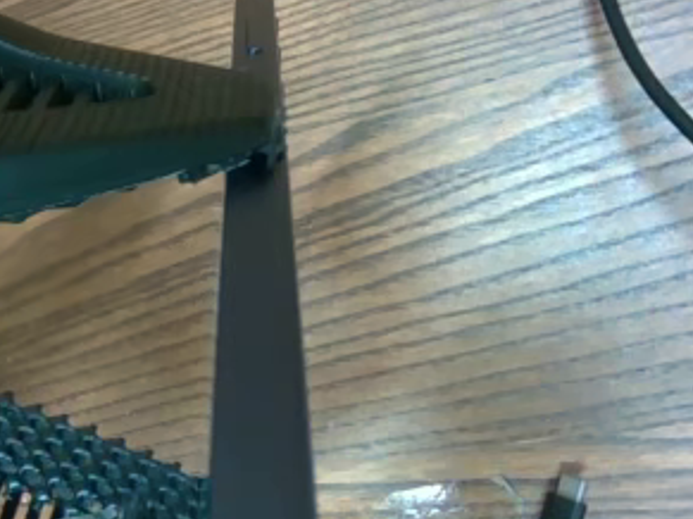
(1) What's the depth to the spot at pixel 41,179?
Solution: around 7.8cm
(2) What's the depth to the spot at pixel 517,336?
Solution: around 26.7cm
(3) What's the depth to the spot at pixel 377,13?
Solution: around 28.9cm
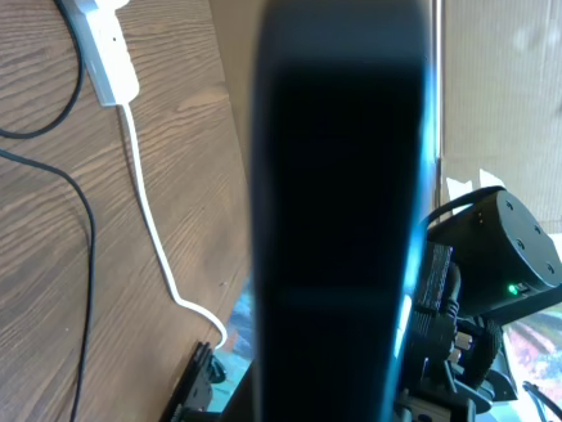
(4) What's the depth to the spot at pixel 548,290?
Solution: around 21.7cm
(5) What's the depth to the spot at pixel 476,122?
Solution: around 86.5cm
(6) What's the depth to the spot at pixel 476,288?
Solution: around 22.1cm
